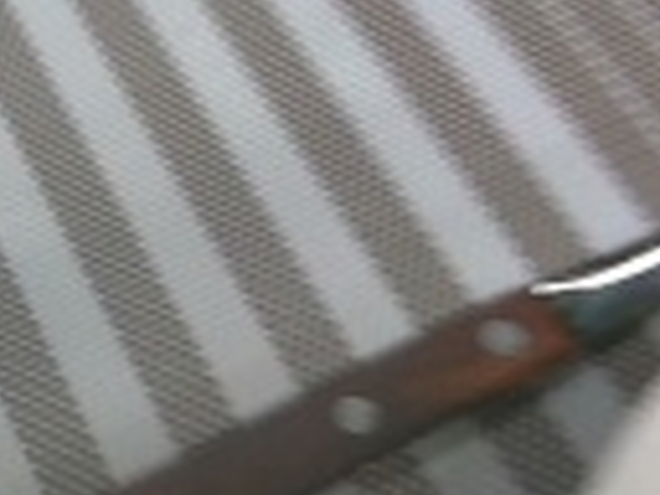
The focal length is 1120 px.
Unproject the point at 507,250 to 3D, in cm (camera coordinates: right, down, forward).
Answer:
(2.9, 0.1, 20.5)

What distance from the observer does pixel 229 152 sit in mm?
207

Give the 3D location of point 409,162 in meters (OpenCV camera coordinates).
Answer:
(0.013, -0.015, 0.211)

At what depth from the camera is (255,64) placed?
216 millimetres

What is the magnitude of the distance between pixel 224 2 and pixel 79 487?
0.10 m

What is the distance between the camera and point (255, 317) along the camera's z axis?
0.19 m

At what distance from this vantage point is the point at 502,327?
0.20 m

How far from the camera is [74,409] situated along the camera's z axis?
18.2 cm

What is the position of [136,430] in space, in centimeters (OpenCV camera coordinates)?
(-3.1, 3.0, 18.1)

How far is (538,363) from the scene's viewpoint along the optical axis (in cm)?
19.6

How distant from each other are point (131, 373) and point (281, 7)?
0.263 feet

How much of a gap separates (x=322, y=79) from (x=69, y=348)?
0.07 m

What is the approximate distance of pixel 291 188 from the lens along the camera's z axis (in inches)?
8.08

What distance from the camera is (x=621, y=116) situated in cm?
22.0

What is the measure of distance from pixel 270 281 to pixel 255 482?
1.42 inches

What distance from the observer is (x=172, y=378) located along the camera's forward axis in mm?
186

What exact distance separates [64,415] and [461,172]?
8.2cm
